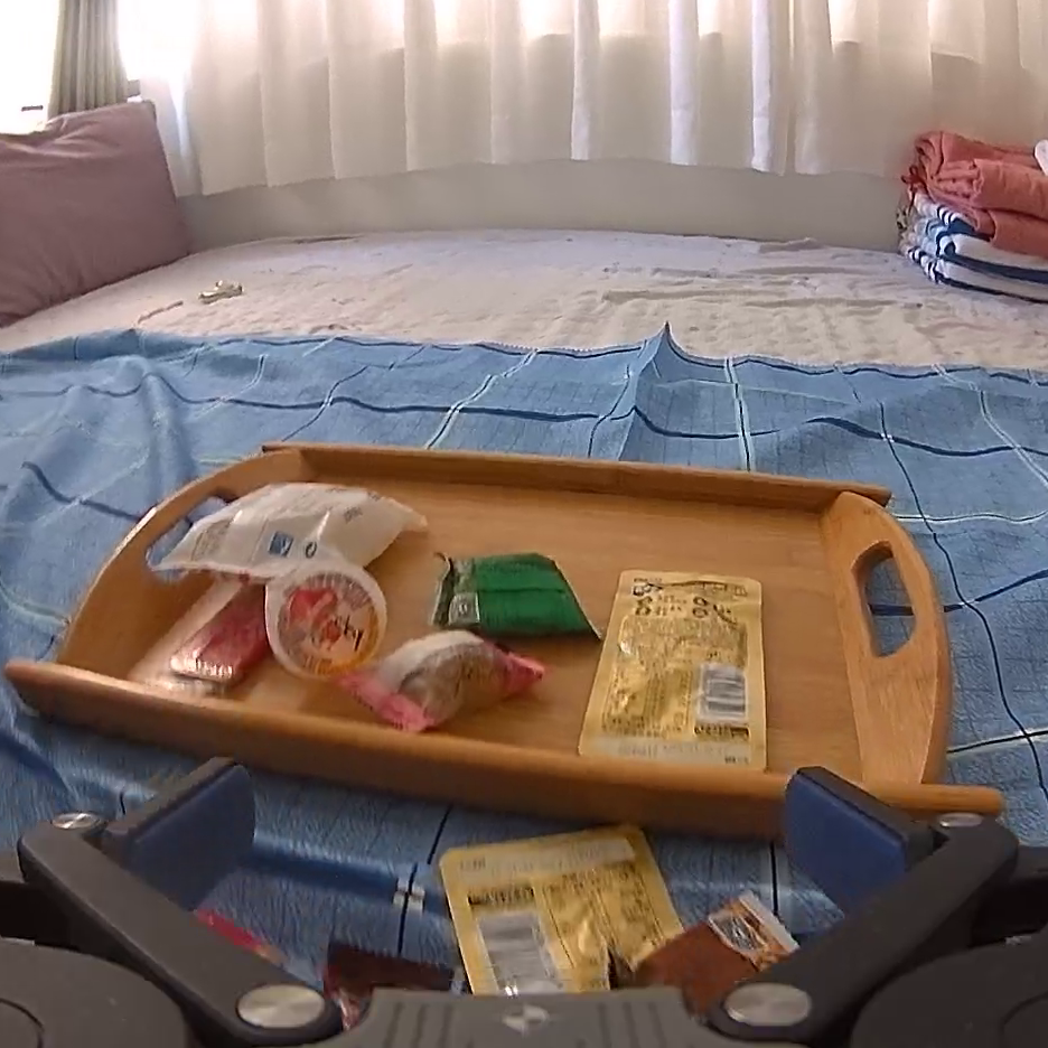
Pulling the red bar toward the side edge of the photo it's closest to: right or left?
Left

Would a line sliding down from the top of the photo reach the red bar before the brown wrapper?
Yes

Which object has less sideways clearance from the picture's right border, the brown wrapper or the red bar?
The brown wrapper

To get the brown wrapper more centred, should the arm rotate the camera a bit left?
No

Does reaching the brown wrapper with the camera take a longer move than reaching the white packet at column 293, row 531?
No

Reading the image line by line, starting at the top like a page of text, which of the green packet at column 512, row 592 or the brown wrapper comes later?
The brown wrapper

